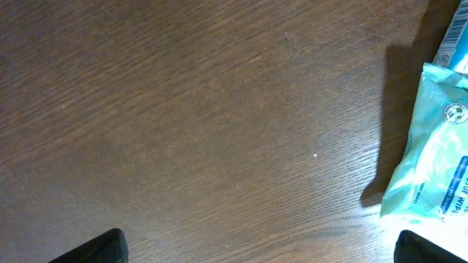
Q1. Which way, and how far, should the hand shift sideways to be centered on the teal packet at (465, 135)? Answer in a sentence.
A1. Measured sideways from the fingers, the position of the teal packet at (465, 135) is 13.3 centimeters to the right.

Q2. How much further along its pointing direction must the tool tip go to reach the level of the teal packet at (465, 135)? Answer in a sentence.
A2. Looking down the gripper's axis, the fingertips are behind the teal packet at (465, 135) by 8.6 centimeters.

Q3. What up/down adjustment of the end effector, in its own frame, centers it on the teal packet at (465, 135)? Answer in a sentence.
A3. In the tool frame, the up-or-down offset from the tool line to the teal packet at (465, 135) is 0.8 centimeters up.

